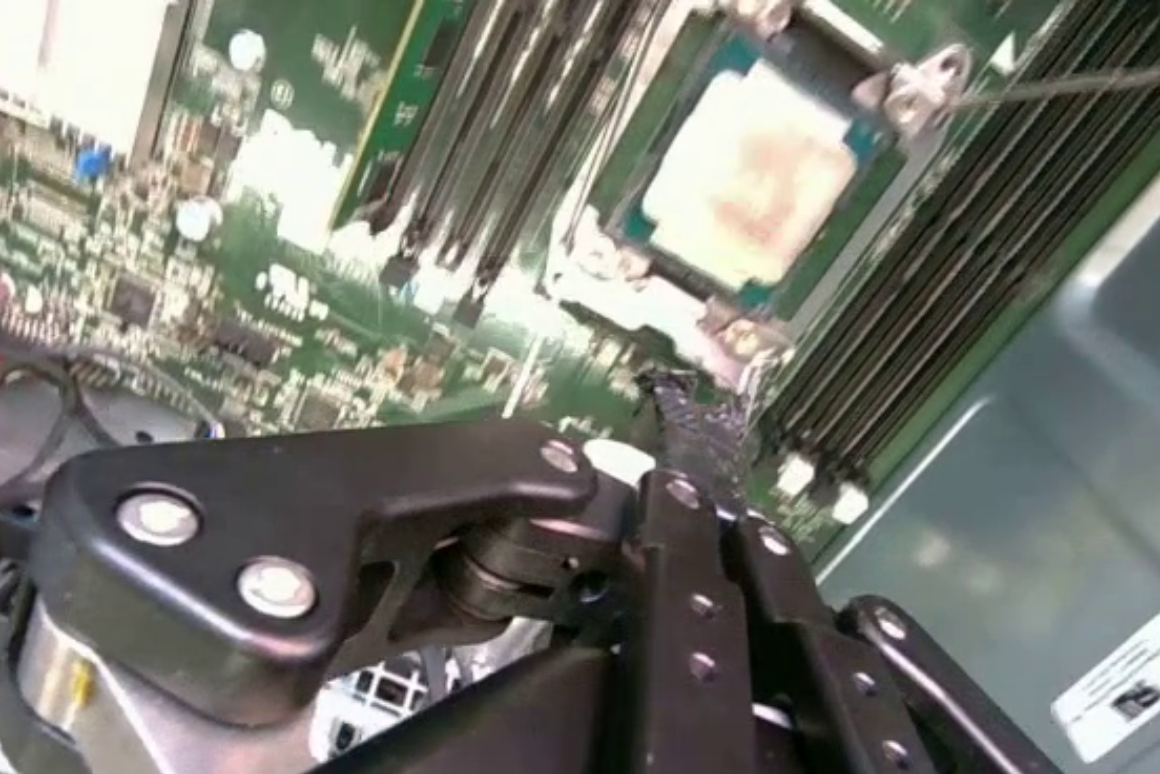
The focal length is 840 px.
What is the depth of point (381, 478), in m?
0.092
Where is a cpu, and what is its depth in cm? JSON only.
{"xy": [759, 177], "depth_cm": 20.7}
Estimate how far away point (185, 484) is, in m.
0.075
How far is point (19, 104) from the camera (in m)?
0.206
